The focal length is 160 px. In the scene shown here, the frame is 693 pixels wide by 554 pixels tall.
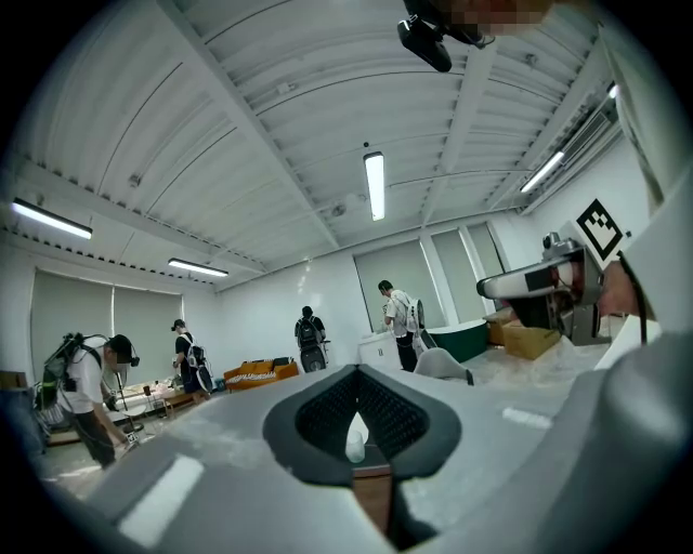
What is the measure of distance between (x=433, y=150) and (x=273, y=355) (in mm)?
4647

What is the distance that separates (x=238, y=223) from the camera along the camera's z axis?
2009 millimetres

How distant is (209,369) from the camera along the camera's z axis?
293.2 centimetres

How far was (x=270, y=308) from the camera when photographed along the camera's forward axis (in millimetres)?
3518

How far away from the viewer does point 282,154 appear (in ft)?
4.173

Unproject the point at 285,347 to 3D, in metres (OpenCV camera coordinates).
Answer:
(-1.426, 1.529, 3.328)

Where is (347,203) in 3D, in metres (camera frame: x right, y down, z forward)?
(-0.033, -0.913, 1.877)

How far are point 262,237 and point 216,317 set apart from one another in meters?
2.978

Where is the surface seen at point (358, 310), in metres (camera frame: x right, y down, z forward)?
(0.182, 0.615, 3.191)

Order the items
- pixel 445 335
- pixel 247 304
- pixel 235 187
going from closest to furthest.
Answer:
1. pixel 235 187
2. pixel 445 335
3. pixel 247 304

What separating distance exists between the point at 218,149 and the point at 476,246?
4.498 meters

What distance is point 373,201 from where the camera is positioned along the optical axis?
189.1 cm

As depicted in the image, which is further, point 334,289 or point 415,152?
point 334,289

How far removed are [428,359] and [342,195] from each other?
7.107 feet

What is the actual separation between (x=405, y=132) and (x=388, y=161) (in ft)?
1.327

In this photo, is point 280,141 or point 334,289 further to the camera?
point 334,289

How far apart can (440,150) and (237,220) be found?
2775 millimetres

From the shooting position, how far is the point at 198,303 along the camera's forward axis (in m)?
3.231

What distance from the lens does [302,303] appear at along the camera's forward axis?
134.05 inches

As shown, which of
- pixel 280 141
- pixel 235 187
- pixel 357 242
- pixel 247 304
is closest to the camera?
pixel 280 141

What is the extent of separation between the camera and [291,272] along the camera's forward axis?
11.679 ft

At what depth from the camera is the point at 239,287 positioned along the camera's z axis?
3.766 meters
